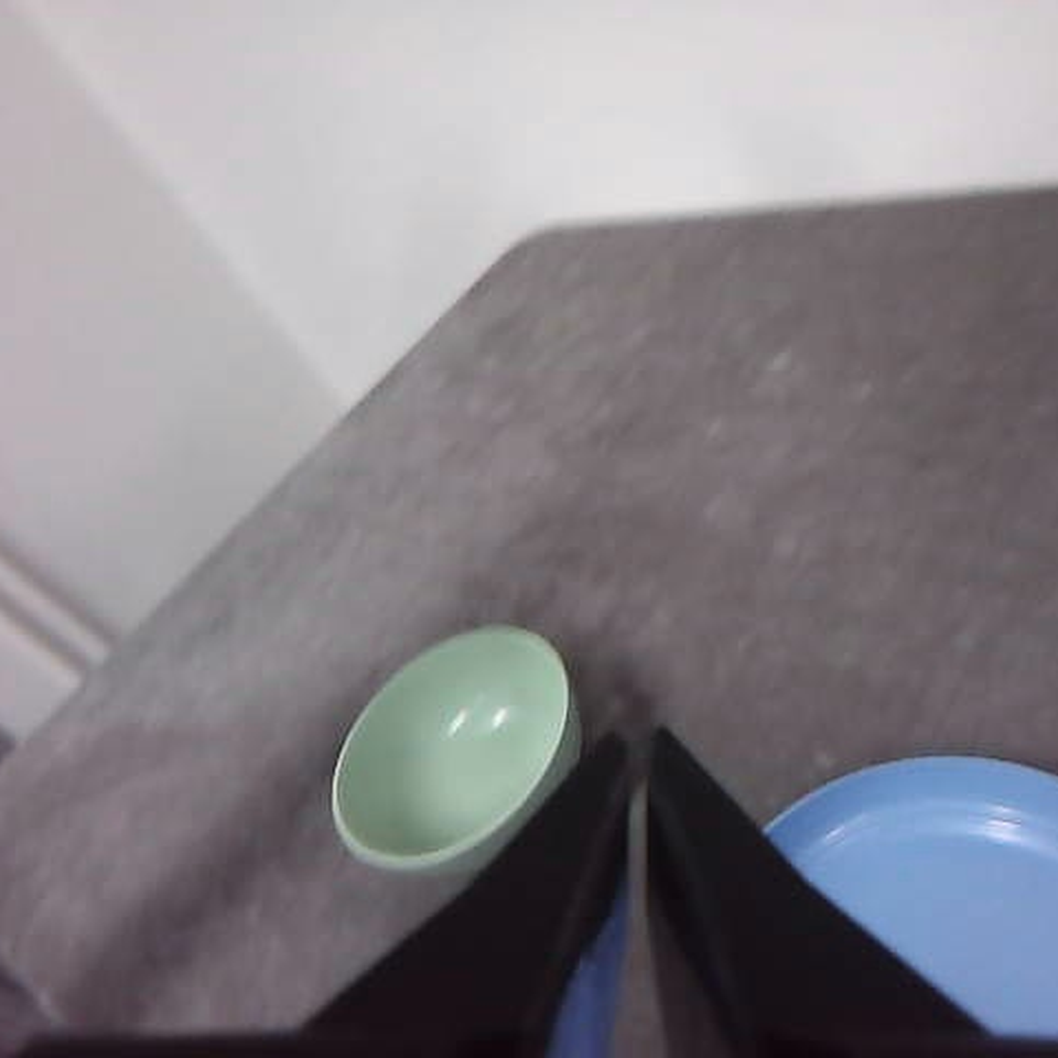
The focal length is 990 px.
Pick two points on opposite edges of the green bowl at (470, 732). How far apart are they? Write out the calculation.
Real span ≈ 13.9 cm
Opposite edges: (360, 857), (550, 646)
Apparent span = √((550 - 360)² + (857 - 646)²) = 284 px
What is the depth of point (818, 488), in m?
0.60
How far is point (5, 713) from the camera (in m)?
1.38
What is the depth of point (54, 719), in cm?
76.5
